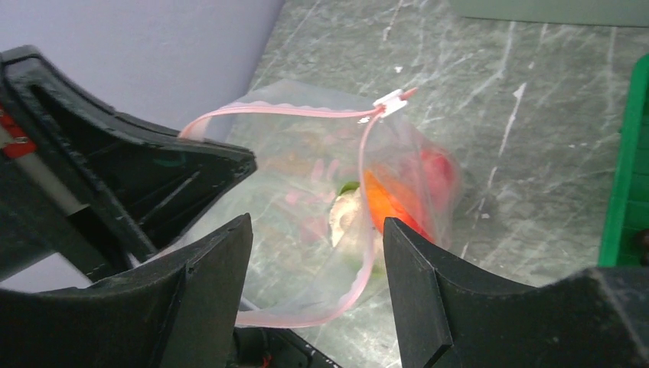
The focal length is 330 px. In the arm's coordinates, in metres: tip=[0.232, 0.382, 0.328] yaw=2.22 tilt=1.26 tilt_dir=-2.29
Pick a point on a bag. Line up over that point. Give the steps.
Bag: at (325, 183)
Going straight down, the gripper lands at: (468, 269)
Error right in the picture ≈ -0.198 m
Error up in the picture ≈ 0.141 m
Picture right, in the arm's axes = (cos(yaw), sin(yaw)) = (cos(2.22), sin(2.22)) = (-0.605, 0.797)
Picture up, in the arm's axes = (-sin(yaw), cos(yaw)) = (-0.797, -0.605)
Move = error right * picture right + error up * picture up = -0.198 * (-0.605, 0.797) + 0.141 * (-0.797, -0.605) = (0.007, -0.243) m
Target = tip + move = (0.232, 0.382) + (0.007, -0.243) = (0.239, 0.139) m
Length of the move = sqrt(0.007^2 + (-0.243)^2) = 0.243 m
Lined up before the move (within 0.02 m)? 0.243 >= 0.02, so no
